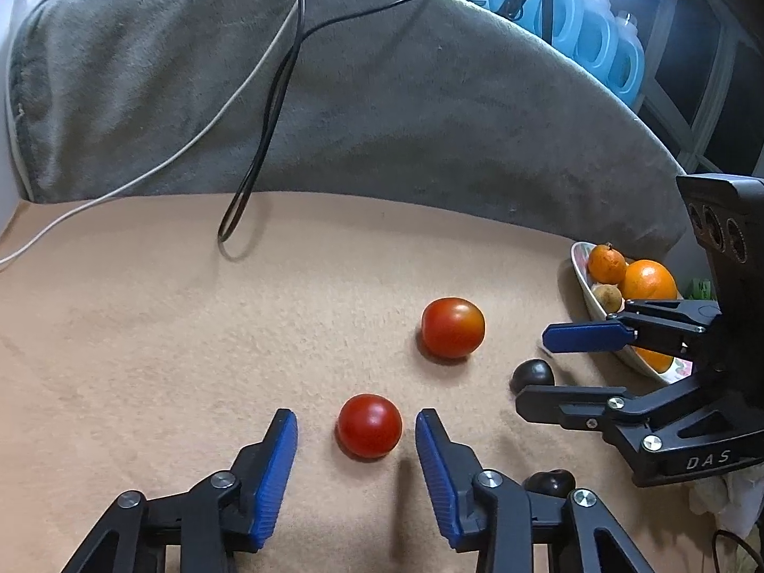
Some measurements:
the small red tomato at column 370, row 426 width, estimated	0.025 m.
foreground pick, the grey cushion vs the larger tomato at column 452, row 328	The larger tomato.
